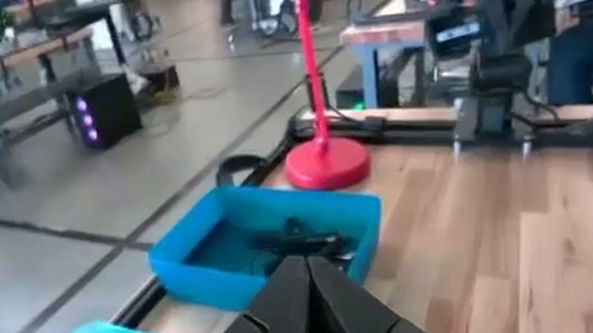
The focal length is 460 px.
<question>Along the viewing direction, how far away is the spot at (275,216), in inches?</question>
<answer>26.4 inches or so.</answer>
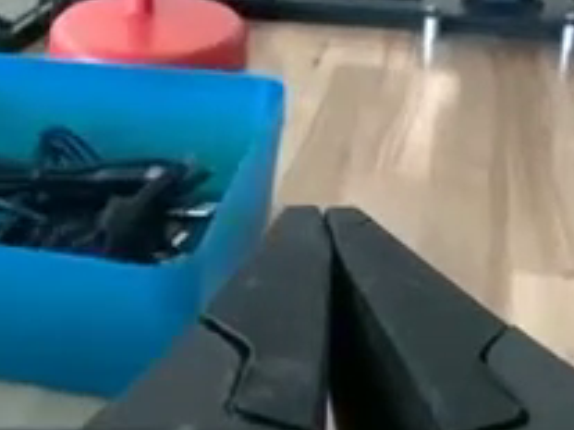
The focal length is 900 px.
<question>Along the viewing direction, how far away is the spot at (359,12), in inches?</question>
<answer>30.1 inches or so.</answer>
